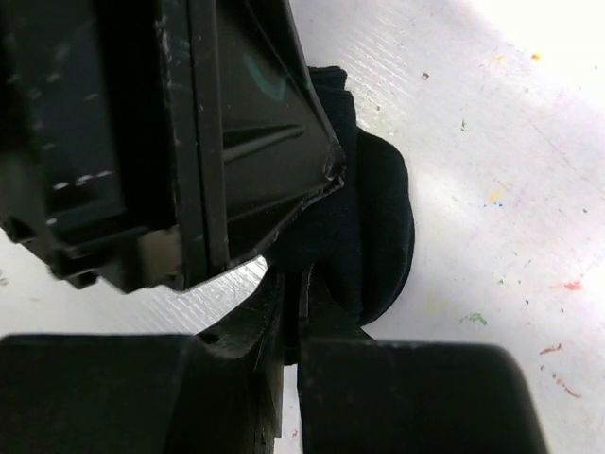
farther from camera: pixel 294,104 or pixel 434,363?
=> Looks like pixel 294,104.
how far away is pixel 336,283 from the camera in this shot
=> The camera is 13.3 centimetres from pixel 336,283.
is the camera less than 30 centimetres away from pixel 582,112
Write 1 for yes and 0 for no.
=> 1
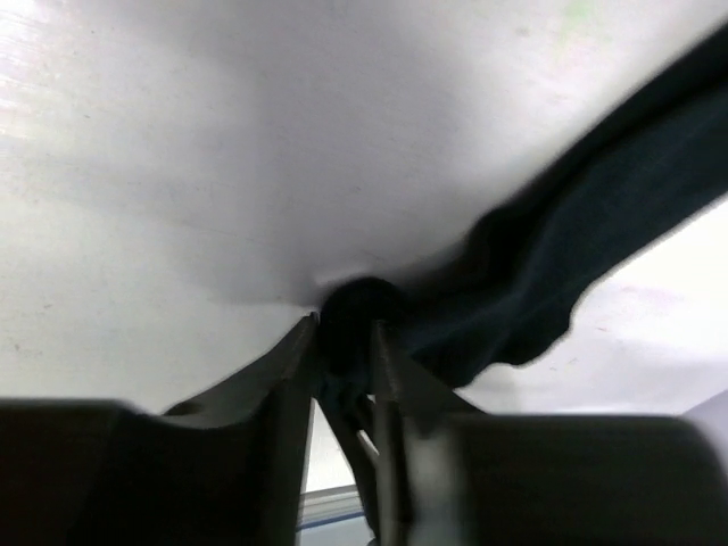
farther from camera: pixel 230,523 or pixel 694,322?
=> Looks like pixel 694,322.
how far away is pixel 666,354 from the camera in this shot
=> The camera is 36.4 centimetres from pixel 666,354.
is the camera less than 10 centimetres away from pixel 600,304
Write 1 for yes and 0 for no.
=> 0
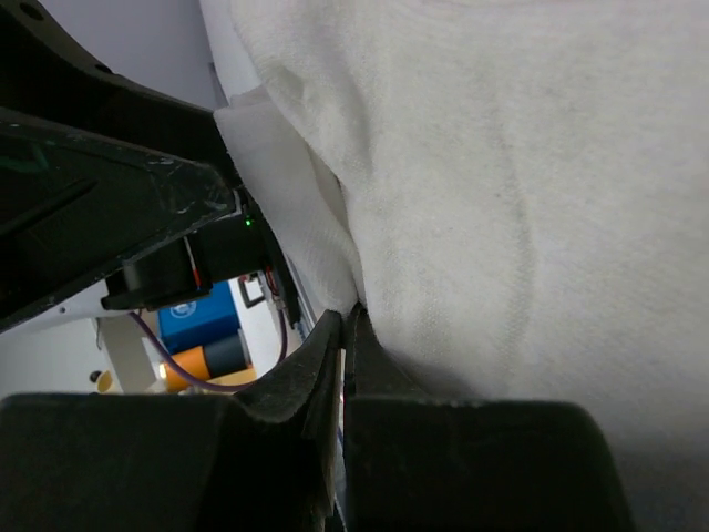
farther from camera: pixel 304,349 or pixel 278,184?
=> Looks like pixel 278,184.
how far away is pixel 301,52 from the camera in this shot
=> The camera is 9.5 centimetres from pixel 301,52.
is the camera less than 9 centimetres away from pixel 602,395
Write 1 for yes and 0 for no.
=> 1
